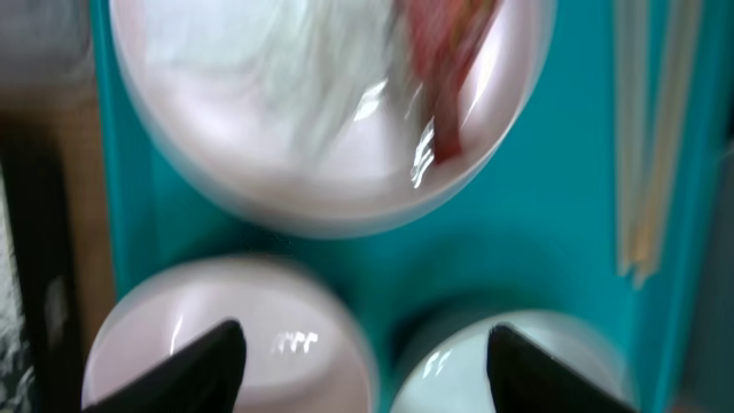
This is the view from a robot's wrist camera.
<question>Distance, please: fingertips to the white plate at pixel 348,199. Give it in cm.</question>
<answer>~9.9 centimeters</answer>
